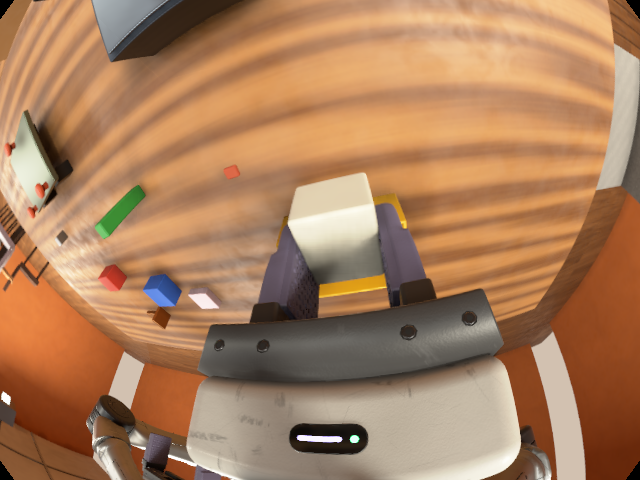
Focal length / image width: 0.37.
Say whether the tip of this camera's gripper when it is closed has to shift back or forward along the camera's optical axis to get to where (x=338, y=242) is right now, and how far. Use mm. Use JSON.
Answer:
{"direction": "back", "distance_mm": 25}

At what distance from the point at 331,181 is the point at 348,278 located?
0.168 ft

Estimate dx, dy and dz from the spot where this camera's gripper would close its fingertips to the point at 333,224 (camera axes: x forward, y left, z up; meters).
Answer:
(-0.032, 0.008, 0.006)

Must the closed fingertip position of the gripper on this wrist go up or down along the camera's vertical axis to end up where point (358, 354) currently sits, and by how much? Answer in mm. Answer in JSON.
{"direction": "down", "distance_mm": 31}

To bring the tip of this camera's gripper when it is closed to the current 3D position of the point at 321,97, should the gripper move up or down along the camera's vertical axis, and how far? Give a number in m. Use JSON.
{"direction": "up", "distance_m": 0.110}

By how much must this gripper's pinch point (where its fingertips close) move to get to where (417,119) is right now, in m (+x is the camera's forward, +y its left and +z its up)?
(0.033, -0.067, 0.099)

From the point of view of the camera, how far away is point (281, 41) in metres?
0.128

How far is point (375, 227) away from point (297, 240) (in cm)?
3.5

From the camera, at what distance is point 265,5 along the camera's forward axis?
0.349 ft

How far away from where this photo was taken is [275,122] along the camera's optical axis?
17.4 centimetres

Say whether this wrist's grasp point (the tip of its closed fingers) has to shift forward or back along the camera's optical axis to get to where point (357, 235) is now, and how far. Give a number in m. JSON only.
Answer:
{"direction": "back", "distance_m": 0.029}

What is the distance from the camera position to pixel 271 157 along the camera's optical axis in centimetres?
19.5

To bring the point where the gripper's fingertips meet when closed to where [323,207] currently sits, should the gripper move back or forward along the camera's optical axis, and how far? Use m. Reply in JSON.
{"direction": "back", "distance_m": 0.031}

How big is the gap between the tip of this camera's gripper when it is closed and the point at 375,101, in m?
0.115

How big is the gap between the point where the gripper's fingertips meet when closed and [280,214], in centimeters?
12.2

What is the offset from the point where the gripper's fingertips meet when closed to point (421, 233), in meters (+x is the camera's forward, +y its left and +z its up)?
(0.113, -0.099, 0.007)

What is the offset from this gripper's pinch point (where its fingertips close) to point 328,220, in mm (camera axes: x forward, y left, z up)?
(-33, 10, 8)

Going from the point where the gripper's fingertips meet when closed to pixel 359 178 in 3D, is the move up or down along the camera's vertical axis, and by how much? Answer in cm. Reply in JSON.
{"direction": "up", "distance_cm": 2.9}

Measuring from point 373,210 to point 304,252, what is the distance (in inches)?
1.51

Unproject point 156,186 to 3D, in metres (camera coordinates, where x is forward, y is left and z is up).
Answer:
(0.216, 0.185, 0.061)
